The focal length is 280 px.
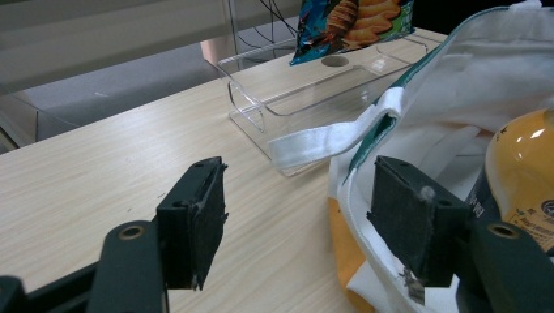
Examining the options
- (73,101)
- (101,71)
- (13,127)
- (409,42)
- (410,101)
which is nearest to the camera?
(410,101)

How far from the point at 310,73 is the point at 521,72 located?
28.7 centimetres

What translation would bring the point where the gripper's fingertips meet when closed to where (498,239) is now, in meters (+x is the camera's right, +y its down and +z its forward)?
(0.038, 0.010, -0.052)

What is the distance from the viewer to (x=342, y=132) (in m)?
0.184

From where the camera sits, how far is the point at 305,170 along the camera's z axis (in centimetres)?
31.3

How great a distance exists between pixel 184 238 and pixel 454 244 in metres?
0.067

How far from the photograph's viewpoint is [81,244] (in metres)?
0.259

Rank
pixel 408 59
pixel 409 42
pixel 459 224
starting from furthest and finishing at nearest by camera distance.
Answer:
pixel 409 42 > pixel 408 59 > pixel 459 224

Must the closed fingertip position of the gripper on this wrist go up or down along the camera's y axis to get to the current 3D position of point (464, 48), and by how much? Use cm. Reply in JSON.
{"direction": "up", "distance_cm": 10.1}

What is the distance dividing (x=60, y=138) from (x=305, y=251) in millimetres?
364

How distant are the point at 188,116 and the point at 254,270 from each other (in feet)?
0.834

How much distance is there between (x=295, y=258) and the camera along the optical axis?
23.8 centimetres

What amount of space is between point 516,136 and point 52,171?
17.05 inches

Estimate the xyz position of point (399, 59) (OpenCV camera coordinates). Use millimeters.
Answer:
(219, -176, 508)

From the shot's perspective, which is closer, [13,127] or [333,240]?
[333,240]

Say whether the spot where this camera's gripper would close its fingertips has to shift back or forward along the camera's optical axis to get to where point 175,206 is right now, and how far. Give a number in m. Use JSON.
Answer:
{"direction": "back", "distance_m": 0.043}

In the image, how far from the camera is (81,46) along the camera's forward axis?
1230 millimetres

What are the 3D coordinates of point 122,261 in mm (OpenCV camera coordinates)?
(-31, 21, 57)

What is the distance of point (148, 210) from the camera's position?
28.4 centimetres

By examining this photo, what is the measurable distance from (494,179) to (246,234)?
0.189 metres

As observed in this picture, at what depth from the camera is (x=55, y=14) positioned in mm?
1127

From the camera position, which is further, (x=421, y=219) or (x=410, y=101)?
(x=410, y=101)

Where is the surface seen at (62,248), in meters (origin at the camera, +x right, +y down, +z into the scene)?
(-0.196, 0.083, 0.257)

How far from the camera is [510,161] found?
138mm

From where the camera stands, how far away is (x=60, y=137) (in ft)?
1.266

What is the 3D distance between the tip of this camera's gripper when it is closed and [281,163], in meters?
0.105

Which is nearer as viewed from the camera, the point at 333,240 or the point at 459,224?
the point at 459,224
